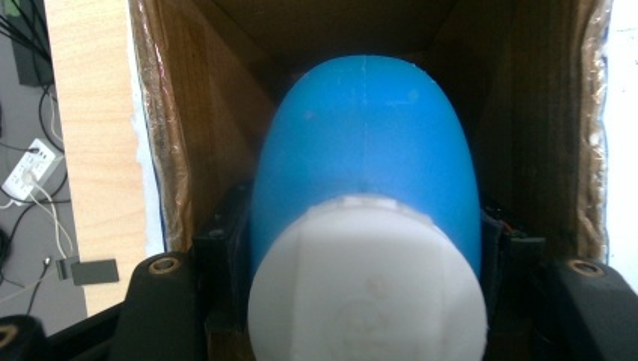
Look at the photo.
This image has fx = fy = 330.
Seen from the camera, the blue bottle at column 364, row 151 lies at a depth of 6.5 cm.
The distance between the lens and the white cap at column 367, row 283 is 5.6 cm.
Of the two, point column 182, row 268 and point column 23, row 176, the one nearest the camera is point column 182, row 268.
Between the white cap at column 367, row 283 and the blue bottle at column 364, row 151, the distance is 2.5 cm.
